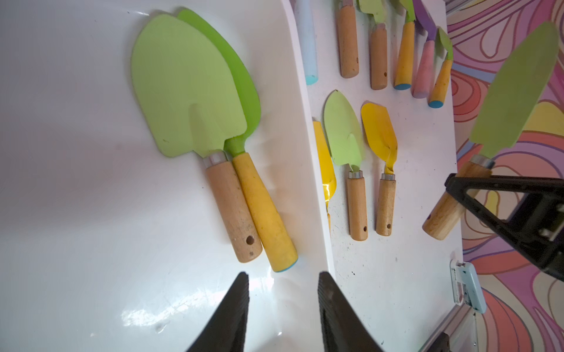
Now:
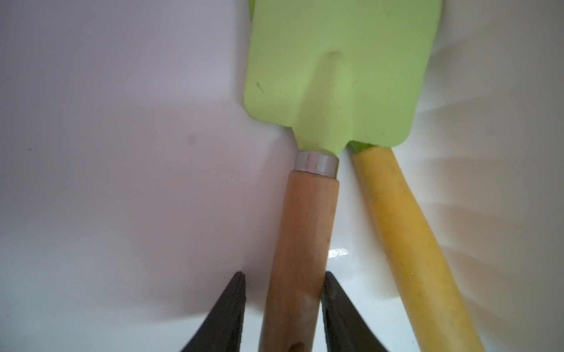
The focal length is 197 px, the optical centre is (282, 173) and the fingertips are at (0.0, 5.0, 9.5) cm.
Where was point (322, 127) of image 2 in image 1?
[207, 141]
